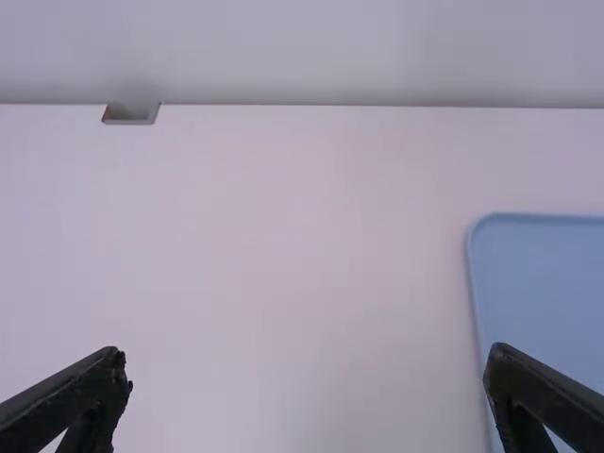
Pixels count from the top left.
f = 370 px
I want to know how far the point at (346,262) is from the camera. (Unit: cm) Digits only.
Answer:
32.7
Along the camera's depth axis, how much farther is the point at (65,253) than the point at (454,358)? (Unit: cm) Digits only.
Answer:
6.0
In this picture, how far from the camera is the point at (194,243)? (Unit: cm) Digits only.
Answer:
34.4
